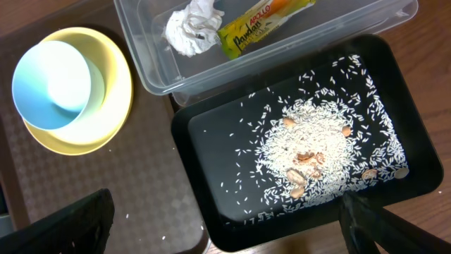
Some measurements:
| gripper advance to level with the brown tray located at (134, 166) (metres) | 0.206 |
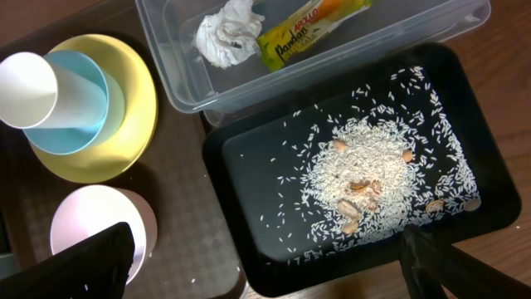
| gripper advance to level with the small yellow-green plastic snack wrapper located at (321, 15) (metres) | 0.254 |
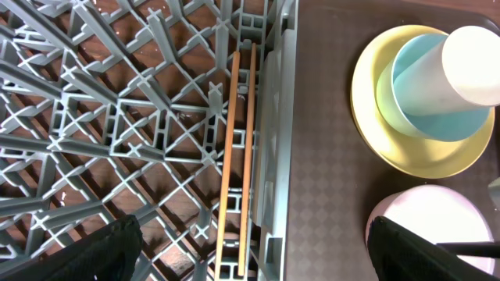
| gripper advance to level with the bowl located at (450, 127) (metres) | 0.186 |
